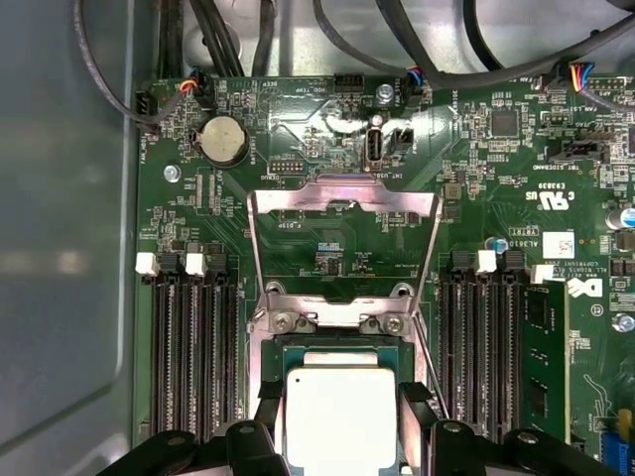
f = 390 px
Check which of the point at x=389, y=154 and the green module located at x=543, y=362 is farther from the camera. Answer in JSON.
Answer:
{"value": "point at x=389, y=154"}
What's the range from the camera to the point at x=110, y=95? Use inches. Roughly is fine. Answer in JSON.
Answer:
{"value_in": 6}
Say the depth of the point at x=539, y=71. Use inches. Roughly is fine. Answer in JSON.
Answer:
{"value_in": 6}
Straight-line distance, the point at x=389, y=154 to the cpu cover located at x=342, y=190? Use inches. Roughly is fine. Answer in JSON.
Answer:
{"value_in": 1}
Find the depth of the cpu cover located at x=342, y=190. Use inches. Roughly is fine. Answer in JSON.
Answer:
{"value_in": 7}
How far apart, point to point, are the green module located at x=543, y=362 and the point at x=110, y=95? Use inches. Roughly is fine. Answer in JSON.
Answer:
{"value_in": 8}
